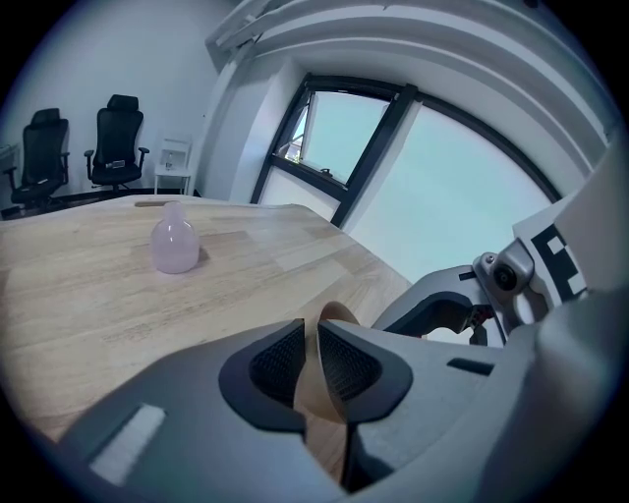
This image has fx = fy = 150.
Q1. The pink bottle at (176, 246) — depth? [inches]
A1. 6.4 in

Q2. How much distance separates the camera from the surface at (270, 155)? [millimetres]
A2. 1280 mm

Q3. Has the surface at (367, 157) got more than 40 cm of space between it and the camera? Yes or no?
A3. Yes

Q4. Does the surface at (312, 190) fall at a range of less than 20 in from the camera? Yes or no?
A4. No

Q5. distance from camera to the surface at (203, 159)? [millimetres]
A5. 1507 mm

